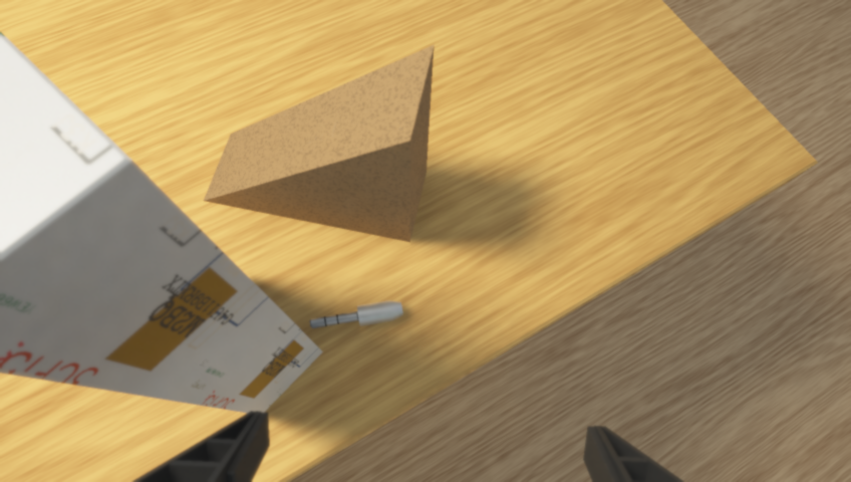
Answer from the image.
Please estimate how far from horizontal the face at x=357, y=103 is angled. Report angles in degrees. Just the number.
40

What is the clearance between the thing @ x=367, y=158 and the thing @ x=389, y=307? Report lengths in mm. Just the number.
43

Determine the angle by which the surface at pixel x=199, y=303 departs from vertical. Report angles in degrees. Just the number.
0

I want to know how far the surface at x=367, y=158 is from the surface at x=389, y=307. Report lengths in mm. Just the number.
104

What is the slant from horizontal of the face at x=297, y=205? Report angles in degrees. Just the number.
90

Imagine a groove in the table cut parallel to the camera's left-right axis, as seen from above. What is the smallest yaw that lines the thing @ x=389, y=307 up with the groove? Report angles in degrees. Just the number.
10

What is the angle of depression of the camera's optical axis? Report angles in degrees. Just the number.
68

